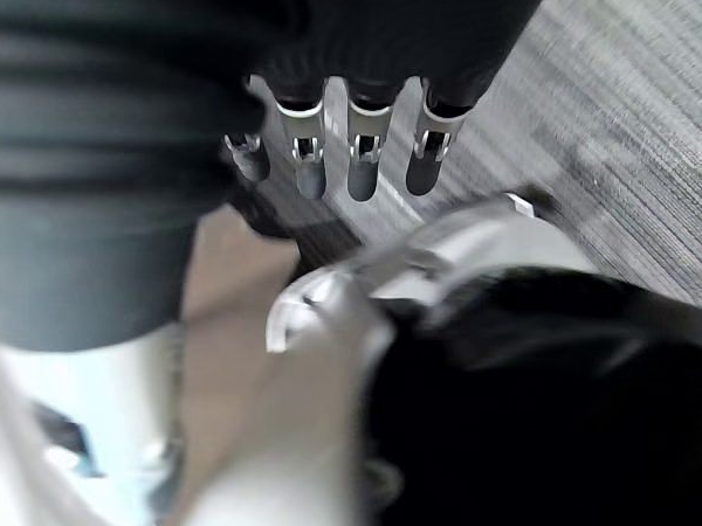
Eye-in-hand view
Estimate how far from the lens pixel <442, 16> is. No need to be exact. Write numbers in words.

Seven centimetres

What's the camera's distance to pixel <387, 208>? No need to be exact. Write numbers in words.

Sixty centimetres

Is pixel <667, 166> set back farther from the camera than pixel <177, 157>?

Yep

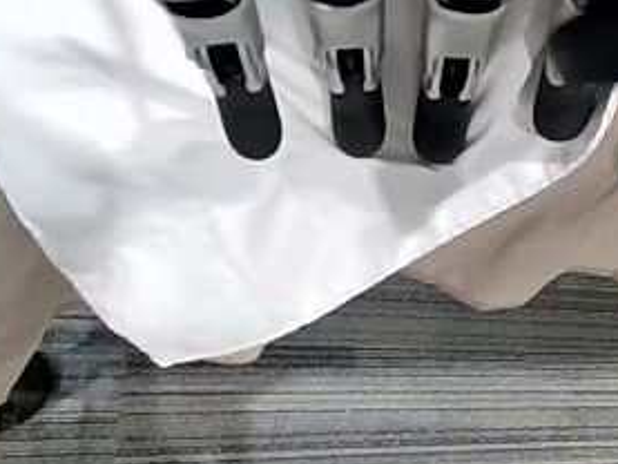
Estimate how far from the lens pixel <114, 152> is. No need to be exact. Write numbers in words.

Twenty centimetres

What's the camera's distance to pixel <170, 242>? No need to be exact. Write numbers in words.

Twenty-one centimetres

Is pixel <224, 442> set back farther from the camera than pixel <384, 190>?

Yep

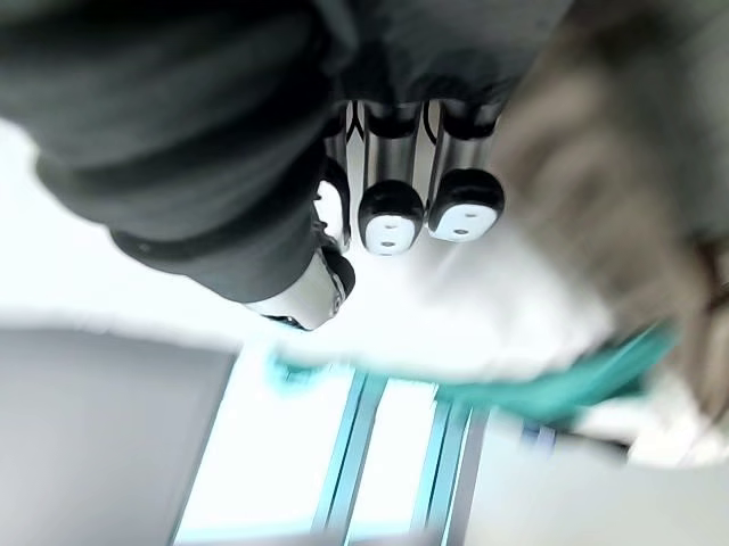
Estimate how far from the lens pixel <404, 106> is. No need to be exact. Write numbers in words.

Nine centimetres

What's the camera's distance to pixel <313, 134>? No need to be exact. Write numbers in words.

Seven centimetres

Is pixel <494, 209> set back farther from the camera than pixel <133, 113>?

Yep

